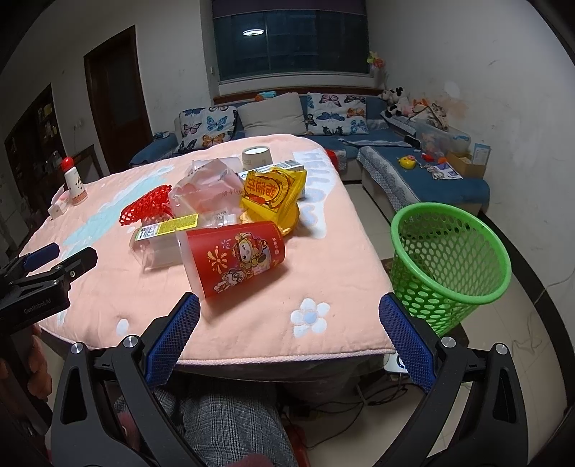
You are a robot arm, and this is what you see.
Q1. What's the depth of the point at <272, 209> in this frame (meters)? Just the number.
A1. 0.296

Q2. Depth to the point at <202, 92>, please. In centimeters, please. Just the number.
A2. 188.7

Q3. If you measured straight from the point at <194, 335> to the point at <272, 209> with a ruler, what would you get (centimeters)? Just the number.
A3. 18.7

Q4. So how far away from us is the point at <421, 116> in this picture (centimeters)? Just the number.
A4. 152.5

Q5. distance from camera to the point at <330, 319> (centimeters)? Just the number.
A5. 21.9

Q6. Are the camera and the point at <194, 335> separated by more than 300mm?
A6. no

